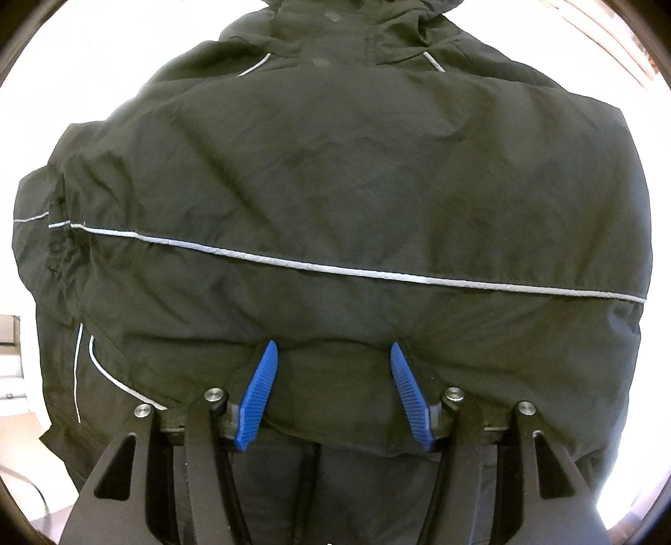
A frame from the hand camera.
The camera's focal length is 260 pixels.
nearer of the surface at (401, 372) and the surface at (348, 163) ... surface at (401, 372)
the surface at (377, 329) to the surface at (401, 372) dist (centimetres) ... 2.6
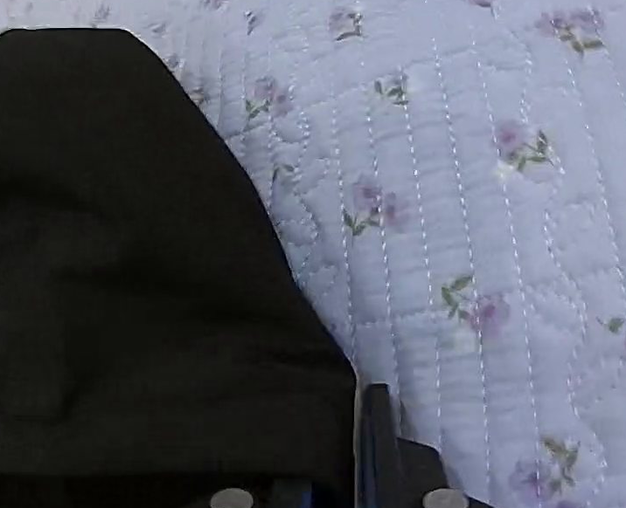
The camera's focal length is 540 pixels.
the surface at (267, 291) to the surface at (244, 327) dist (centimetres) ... 1.1
